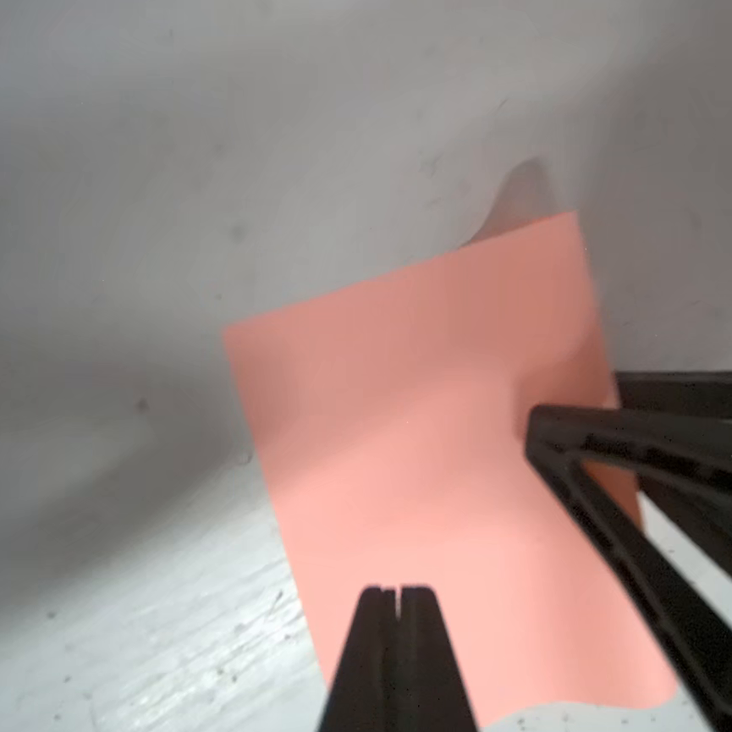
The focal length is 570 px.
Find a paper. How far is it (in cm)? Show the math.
Location: (392, 379)
Edges: (399, 270), (497, 718)
Size in pixels = sqrt((497 - 399)**2 + (718 - 270)**2) = 459 px
Actual size ~ 11.7 cm
Distance = focal length * actual size / size in pixels = 570 * 11.7 / 459 = 14.5 cm
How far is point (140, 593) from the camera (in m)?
0.122
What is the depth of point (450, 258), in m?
0.144
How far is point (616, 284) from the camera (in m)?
0.165
